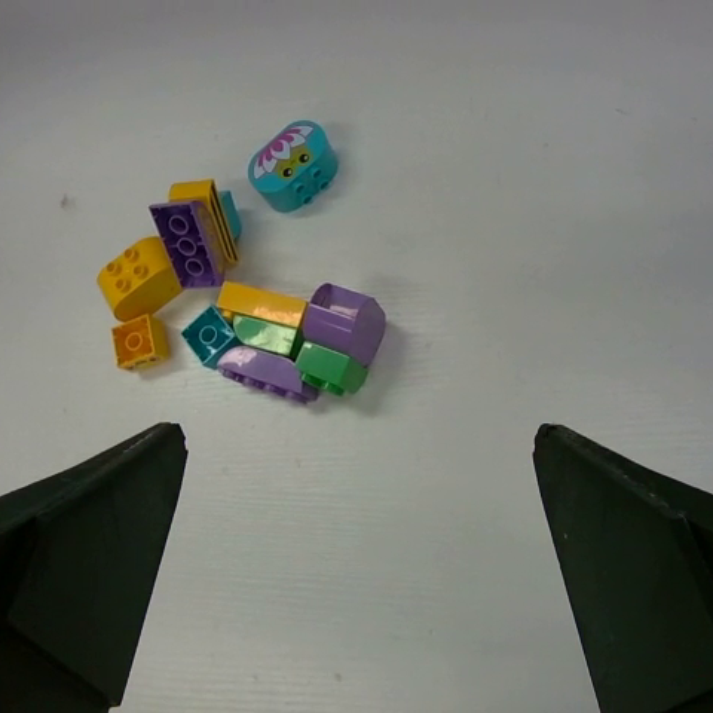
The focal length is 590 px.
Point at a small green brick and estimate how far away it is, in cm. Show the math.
Location: (329, 370)
Opposite edges: (323, 388), (337, 352)
Span in pixels = √((337 - 323)² + (388 - 352)²) = 39 px
Physical span ≈ 2.4 cm
Distance from the camera = focal length × physical span / span in pixels = 590 × 2.4 / 39 = 36.3 cm
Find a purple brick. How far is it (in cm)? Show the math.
Location: (346, 320)
Opposite edges: (334, 348), (358, 293)
Span in pixels = √((358 - 334)² + (348 - 293)²) = 60 px
Physical span ≈ 3.5 cm
Distance from the camera = focal length × physical span / span in pixels = 590 × 3.5 / 60 = 34.4 cm
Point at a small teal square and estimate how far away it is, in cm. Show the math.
Location: (210, 334)
Opposite edges: (195, 351), (228, 324)
Span in pixels = √((228 - 195)² + (351 - 324)²) = 43 px
Physical span ≈ 3.0 cm
Distance from the camera = focal length × physical span / span in pixels = 590 × 3.0 / 43 = 41.2 cm
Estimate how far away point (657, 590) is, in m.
0.087
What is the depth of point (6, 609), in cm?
7.8
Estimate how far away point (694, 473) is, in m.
0.330
